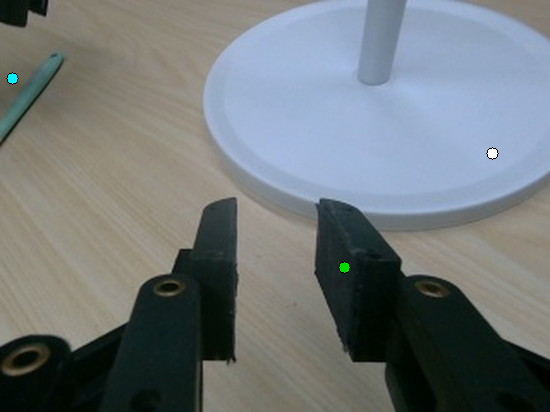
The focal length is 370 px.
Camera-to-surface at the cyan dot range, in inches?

11.4

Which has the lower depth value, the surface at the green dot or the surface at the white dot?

surface at the green dot

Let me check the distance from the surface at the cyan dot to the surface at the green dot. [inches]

13.1

